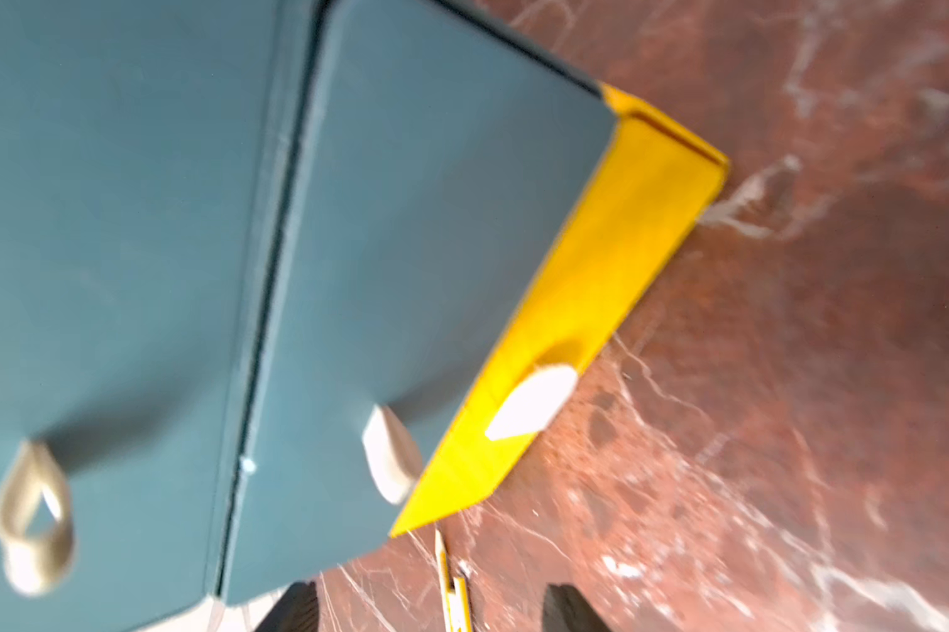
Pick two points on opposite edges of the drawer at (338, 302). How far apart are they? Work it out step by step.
Physical size ≈ 10.6 cm
Opposite edges: (242, 471), (491, 34)
Size in the image = √((491 - 242)² + (471 - 34)²) = 503 px
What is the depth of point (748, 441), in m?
0.148
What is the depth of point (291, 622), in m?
0.080
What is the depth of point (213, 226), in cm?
7.1
